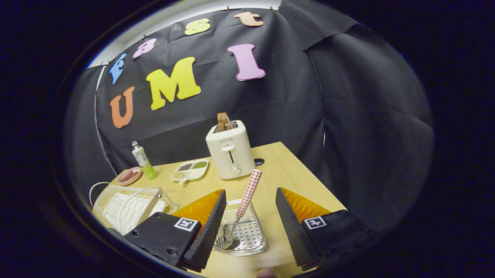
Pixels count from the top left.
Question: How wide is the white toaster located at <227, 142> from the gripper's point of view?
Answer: The white toaster located at <227, 142>: about 0.123 metres.

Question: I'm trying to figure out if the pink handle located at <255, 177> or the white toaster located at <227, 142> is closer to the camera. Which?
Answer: Should be the pink handle.

